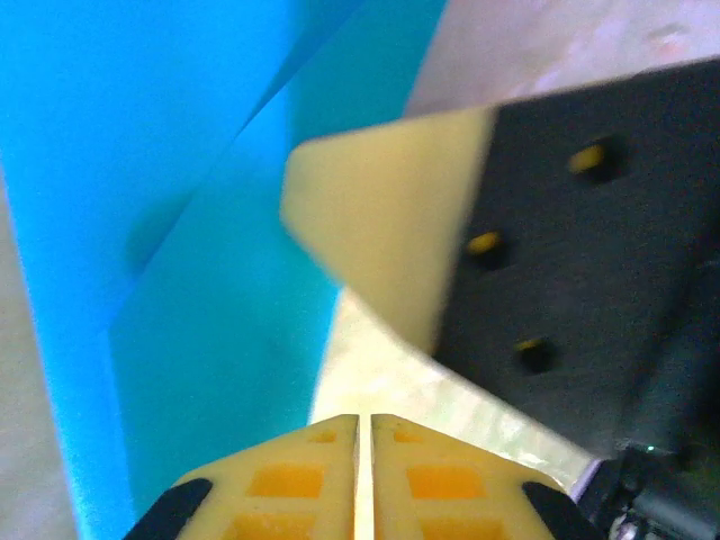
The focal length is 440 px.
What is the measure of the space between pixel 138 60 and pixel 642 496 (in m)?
0.397

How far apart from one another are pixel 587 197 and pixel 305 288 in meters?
0.058

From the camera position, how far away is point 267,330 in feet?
0.297

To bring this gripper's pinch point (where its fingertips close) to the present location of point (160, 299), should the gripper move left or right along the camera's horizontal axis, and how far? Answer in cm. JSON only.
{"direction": "left", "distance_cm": 3.5}

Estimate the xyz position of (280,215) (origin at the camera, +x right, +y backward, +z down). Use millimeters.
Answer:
(-15, -86, -11)

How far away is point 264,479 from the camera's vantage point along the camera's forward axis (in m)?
0.069

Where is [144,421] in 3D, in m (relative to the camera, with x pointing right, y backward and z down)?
(-0.038, -0.077, 0.027)

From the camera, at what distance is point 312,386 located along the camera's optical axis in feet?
0.339

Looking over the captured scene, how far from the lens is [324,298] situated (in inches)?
3.91

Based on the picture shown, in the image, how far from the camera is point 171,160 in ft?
0.231

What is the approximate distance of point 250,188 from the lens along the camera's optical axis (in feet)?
0.265

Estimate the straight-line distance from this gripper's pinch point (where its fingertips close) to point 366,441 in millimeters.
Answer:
32

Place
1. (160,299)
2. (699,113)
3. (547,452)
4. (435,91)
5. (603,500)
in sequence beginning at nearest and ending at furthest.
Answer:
(699,113), (160,299), (435,91), (547,452), (603,500)

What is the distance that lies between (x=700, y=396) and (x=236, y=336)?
7.9 cm

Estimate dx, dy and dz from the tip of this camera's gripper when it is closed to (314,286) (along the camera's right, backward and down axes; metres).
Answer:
(-0.011, -0.001, -0.026)

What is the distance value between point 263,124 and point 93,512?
7.3 centimetres

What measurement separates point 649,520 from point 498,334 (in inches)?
14.14

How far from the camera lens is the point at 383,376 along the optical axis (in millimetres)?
121

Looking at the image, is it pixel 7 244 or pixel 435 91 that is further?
pixel 435 91

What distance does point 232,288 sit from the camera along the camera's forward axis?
0.083 metres

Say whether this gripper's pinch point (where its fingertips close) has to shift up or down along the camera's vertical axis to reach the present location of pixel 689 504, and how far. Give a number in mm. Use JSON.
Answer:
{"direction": "down", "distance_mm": 131}

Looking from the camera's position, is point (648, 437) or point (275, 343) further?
point (275, 343)

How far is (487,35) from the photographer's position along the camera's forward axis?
0.119 metres

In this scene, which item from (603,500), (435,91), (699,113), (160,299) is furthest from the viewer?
(603,500)

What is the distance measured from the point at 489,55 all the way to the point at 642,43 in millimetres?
126

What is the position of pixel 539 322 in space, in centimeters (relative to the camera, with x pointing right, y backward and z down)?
(2.5, -6.2, 0.7)
